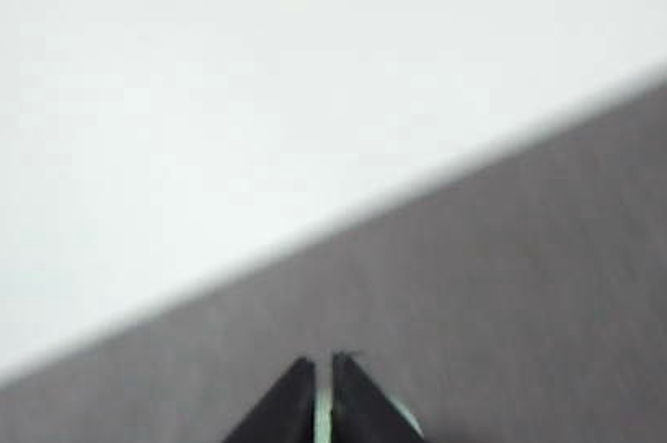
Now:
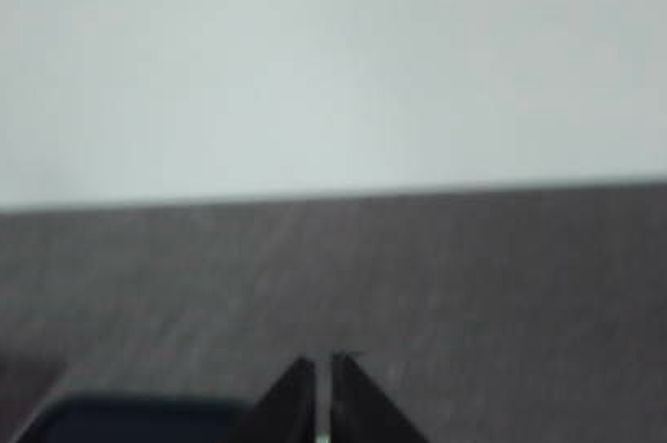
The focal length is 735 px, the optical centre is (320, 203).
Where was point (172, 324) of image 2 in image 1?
[140, 418]
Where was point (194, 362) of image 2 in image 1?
[166, 438]
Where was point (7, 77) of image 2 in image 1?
out of view
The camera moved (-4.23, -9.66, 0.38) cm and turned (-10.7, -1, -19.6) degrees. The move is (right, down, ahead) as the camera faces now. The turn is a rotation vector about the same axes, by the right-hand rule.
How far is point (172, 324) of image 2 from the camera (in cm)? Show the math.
In image 1: (140, 418)
Lens distortion: small
Corrected for the turn = (140, 418) rotated by (10.7, 1, 19.6) degrees = (121, 210)
Disparity in y = 210 - 324 = -114 px
Pixels from centre = 210 - 203 = 7 px
Depth = (focal length * move down - pixels from centre * move ahead) / disparity = (735 * (-9.66) - 7 * 0.38) / (-114) = (-7100.1 - 2.66) / (-114) = -7102.76 / (-114) = 62.3 cm
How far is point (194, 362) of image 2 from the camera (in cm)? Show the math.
In image 1: (166, 438)
Lens distortion: small
Corrected for the turn = (166, 438) rotated by (10.7, 1, 19.6) degrees = (140, 236)
Disparity in y = 236 - 362 = -126 px
Pixels from centre = 236 - 203 = 33 px
Depth = (focal length * move down - pixels from centre * move ahead) / disparity = (735 * (-9.66) - 33 * 0.38) / (-126) = (-7100.1 - 12.54) / (-126) = -7112.64 / (-126) = 56.4 cm
